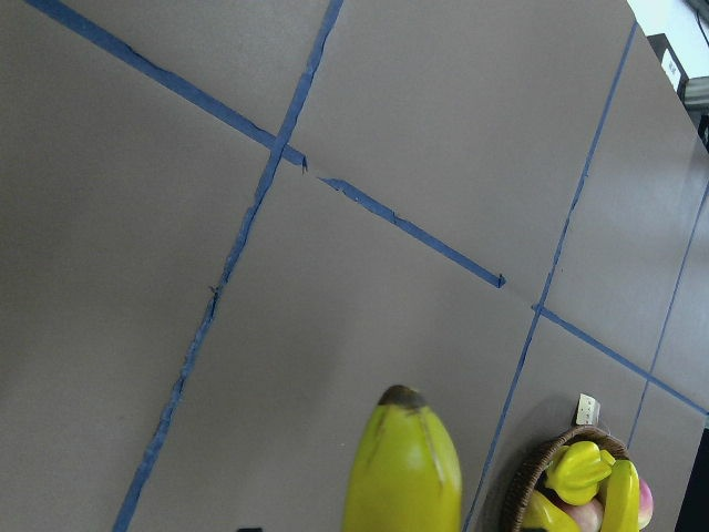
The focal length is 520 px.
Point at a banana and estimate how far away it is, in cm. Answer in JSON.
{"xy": [404, 488], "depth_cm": 14.4}
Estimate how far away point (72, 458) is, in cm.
30.8
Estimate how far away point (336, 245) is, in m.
0.410
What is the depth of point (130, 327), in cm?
31.8
